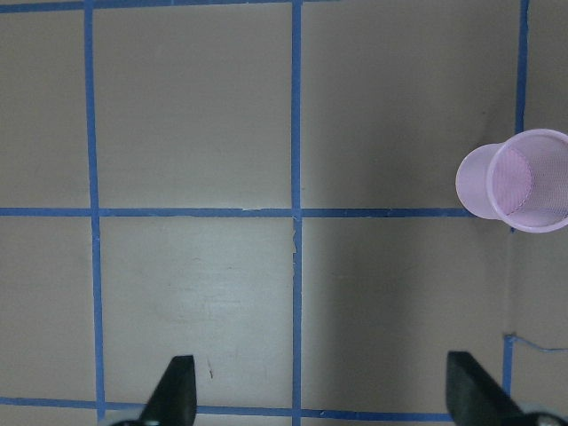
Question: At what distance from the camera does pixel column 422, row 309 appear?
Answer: 47.1 cm

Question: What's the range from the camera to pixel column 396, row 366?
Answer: 47.8 cm

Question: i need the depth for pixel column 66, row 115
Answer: 48.3 cm

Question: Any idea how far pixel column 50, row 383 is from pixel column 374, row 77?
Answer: 53.5 cm

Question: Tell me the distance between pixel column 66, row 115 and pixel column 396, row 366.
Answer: 48.4 cm

